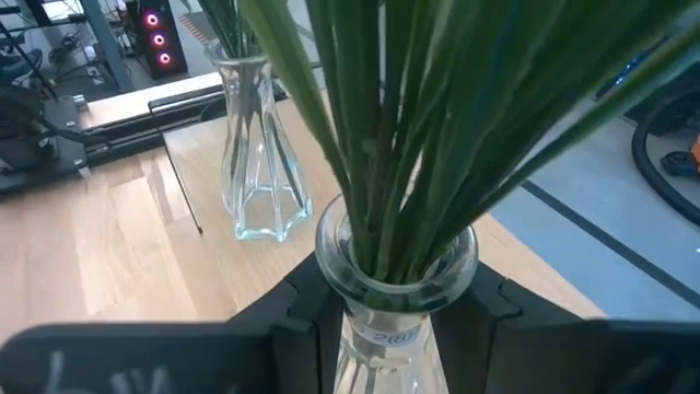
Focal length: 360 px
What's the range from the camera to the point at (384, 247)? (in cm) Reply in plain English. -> Looks like 7.5 centimetres.
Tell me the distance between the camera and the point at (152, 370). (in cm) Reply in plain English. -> About 3.3 centimetres from the camera.
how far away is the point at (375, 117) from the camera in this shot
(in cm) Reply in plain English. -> The point at (375, 117) sits about 6.2 centimetres away.
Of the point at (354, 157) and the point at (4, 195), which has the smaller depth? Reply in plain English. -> The point at (354, 157) is closest.
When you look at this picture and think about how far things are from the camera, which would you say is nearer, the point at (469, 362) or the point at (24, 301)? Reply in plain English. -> The point at (469, 362) is nearer the lens.
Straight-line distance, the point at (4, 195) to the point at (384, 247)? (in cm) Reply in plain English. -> Estimated: 59.9 centimetres.
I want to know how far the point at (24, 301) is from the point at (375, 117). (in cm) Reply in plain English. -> I get 46.8 centimetres.
